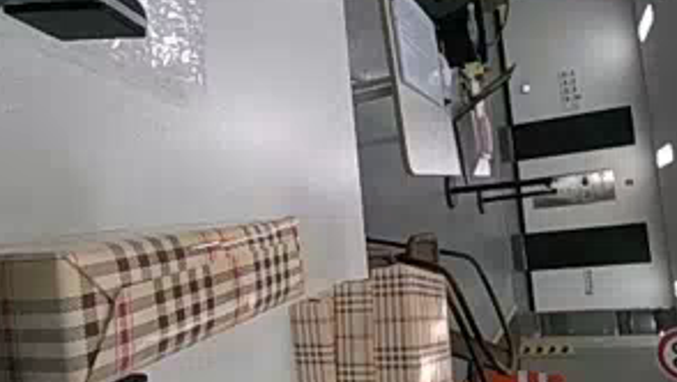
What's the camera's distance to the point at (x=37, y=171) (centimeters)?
The distance between the lens and the point at (x=37, y=171) is 21.9 centimeters.
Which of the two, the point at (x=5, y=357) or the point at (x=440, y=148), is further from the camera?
From the camera's viewpoint, the farther of the point at (x=5, y=357) and the point at (x=440, y=148) is the point at (x=440, y=148).
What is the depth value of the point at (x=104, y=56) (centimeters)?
The point at (x=104, y=56) appears at a camera distance of 24.5 centimeters.
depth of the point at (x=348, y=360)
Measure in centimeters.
The range from the camera to the point at (x=348, y=360) is 35.8 centimeters.
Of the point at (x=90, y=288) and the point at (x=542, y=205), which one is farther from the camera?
Given the point at (x=542, y=205) and the point at (x=90, y=288), the farther one from the lens is the point at (x=542, y=205).
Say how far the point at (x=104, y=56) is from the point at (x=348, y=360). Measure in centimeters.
distance from the point at (x=104, y=56) to the point at (x=348, y=360) is roughly 24.6 centimeters
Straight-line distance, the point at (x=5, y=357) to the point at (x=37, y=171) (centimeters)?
The 3D distance between the point at (x=5, y=357) and the point at (x=37, y=171) comes to 13.1 centimeters.
